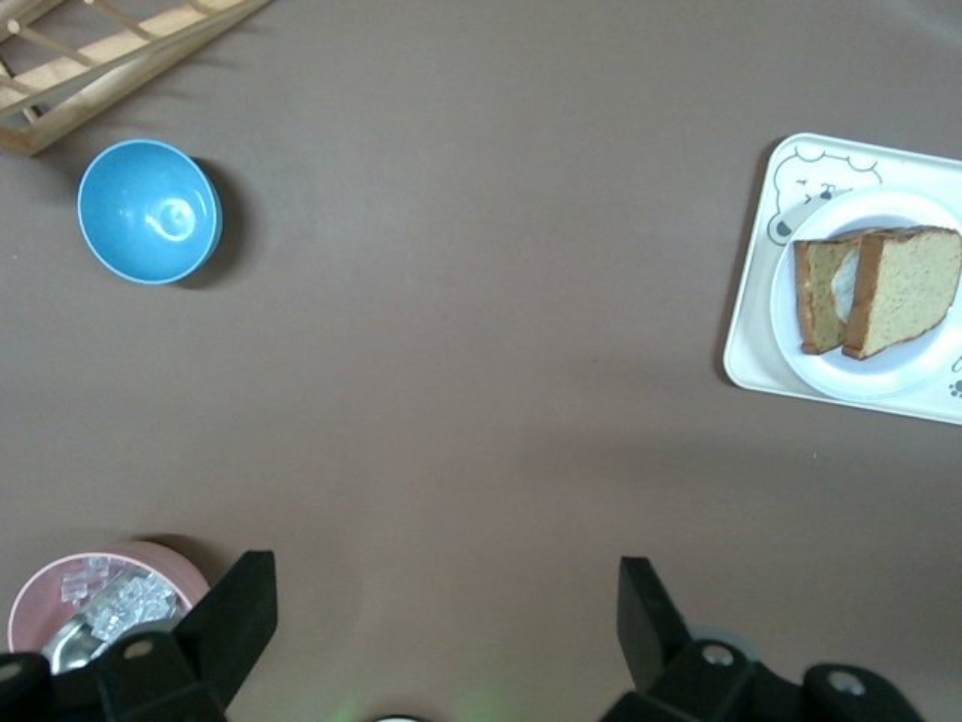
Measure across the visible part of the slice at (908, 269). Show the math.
Actual size: about 10.9 cm
Endpoints: (896, 344), (916, 228)
Apparent size = sqrt((916 - 896)^2 + (344 - 228)^2) = 118 px
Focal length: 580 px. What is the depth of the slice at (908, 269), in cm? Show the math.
Depth = focal length * actual size / apparent size = 580 * 10.9 / 118 = 53.6 cm
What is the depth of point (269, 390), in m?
0.634
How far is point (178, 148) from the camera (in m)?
0.596
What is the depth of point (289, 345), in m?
0.627
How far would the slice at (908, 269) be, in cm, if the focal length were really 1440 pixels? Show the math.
Depth = focal length * actual size / apparent size = 1440 * 10.9 / 118 = 133.0 cm
